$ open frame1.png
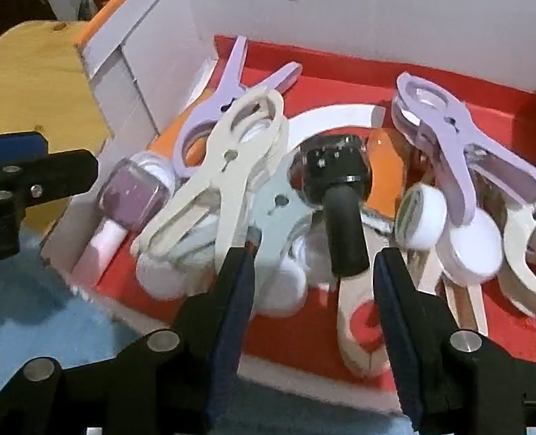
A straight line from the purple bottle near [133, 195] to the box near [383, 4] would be 18.7 cm long.
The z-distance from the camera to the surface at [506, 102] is 24.7 cm.
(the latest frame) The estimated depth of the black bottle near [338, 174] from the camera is 19.8 cm.
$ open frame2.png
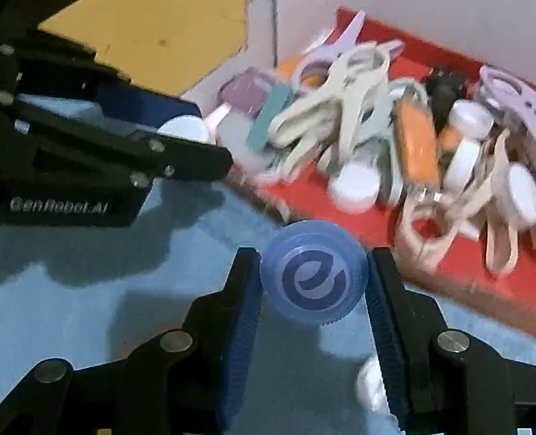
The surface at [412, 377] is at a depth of 7.3 cm.
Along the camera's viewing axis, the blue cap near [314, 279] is 12.0 cm out.
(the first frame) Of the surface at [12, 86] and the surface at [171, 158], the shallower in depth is the surface at [171, 158].
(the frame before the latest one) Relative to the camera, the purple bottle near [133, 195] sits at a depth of 23.3 cm.
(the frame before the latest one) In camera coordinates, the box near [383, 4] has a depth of 22.6 cm.
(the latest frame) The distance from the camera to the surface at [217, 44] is 38.1 cm.
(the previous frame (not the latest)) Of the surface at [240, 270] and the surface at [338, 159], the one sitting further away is the surface at [338, 159].
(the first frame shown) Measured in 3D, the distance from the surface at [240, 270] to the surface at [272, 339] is 11.1 cm.
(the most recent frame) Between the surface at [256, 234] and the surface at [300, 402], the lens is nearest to the surface at [300, 402].
